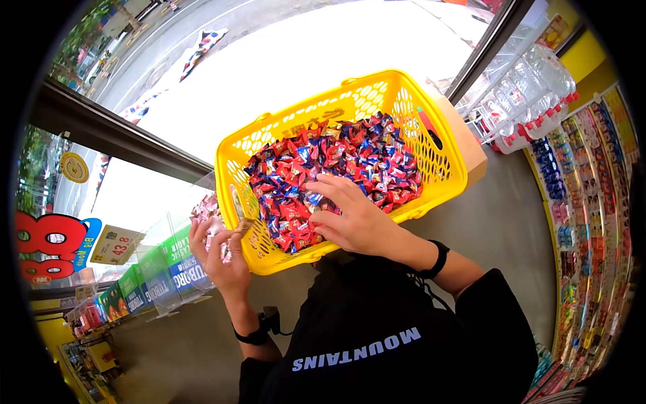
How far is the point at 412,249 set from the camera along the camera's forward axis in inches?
12.35

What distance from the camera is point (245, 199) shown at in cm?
44.4

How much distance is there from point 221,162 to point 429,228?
180.6 cm

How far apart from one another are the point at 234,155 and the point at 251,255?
0.769ft

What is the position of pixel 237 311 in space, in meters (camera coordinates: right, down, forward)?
(-0.161, 0.175, 0.299)

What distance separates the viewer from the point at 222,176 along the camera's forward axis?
38.9 centimetres

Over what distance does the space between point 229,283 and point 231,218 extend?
14.2 cm

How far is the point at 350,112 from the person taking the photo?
0.476 meters

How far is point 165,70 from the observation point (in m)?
2.829

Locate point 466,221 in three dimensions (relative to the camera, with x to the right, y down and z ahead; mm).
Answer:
(1115, 101, 1436)

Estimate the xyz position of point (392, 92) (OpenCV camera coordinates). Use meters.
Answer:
(0.149, -0.283, 0.423)

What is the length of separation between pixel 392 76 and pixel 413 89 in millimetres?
56

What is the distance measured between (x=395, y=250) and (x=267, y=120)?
0.355 m

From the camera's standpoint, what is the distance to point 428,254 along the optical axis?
0.318m

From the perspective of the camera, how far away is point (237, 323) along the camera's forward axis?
0.309 m

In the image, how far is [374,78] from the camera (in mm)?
381

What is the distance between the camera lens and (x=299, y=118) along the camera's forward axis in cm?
42.9

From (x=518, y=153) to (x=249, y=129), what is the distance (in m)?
2.832
